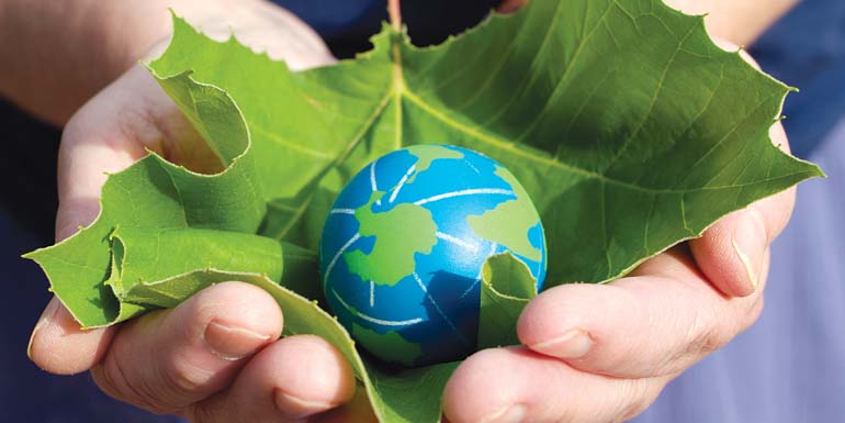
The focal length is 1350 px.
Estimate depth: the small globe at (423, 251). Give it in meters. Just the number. 0.295
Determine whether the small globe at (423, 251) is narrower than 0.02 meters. No
